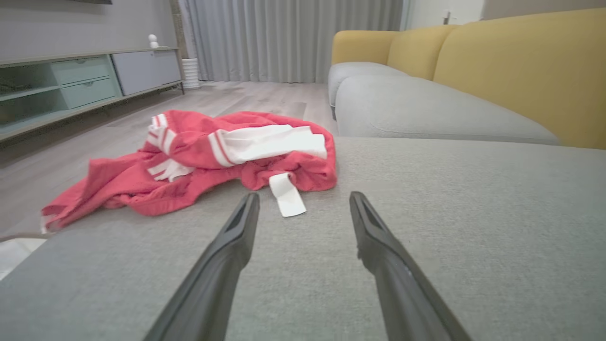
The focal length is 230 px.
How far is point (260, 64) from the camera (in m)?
3.448
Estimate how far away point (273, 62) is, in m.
3.418
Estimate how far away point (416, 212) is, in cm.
24.1
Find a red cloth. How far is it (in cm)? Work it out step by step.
Position in the image: (119, 185)
Edge pixels: (88, 174), (332, 137)
Span in the image = sqrt((332 - 88)^2 + (174 - 137)^2) = 247 px
True span ≈ 29.6 cm
Distance = focal length * true span / span in the image = 230 * 29.6 / 247 = 27.6 cm
